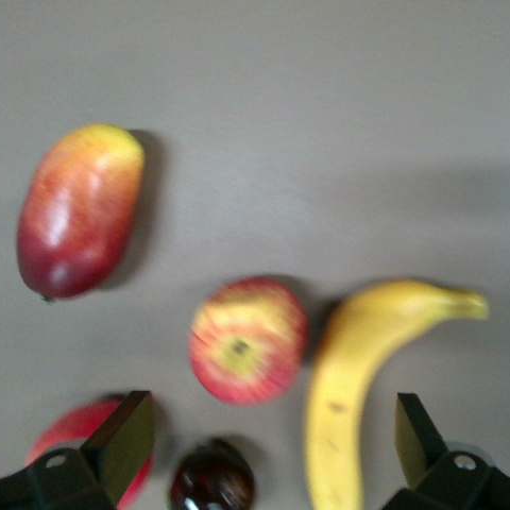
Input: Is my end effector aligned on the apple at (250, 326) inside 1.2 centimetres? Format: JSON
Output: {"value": false}
